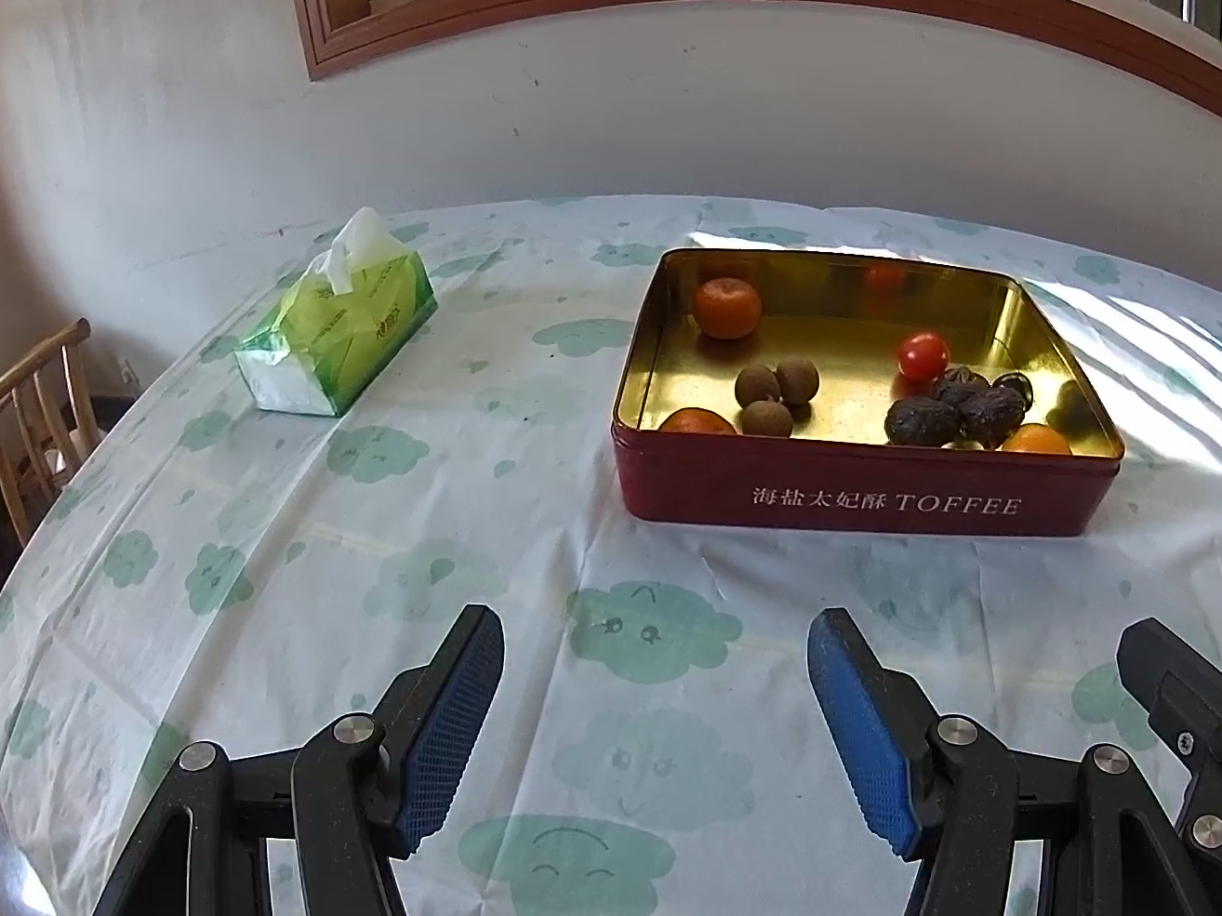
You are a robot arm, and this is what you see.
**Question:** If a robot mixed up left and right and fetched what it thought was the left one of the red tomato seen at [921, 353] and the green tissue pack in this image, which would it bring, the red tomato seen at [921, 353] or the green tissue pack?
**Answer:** The red tomato

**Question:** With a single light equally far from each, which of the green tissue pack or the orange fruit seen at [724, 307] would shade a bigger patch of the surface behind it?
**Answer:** The green tissue pack

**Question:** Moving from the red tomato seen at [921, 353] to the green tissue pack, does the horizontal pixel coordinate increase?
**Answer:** No

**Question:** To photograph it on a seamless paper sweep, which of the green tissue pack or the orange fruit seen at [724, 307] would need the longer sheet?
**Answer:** The green tissue pack

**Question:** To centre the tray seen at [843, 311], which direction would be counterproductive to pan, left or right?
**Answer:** Left

